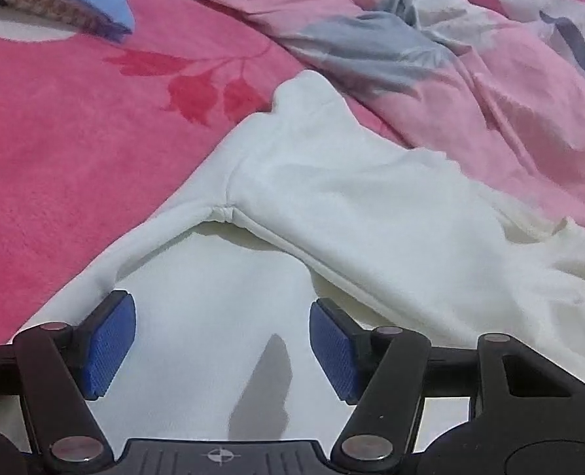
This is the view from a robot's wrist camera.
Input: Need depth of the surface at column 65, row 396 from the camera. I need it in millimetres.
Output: 72 millimetres, roughly.
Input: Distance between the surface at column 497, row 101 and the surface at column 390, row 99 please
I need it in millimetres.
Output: I get 144 millimetres.
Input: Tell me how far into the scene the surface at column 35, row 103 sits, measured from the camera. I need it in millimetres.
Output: 205 millimetres.
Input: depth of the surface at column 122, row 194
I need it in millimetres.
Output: It's about 198 millimetres away.
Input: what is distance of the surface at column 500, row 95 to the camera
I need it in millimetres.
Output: Somewhere near 500 millimetres.
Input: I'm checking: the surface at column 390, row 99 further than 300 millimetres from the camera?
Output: yes
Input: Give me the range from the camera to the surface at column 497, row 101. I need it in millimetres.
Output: About 502 millimetres.
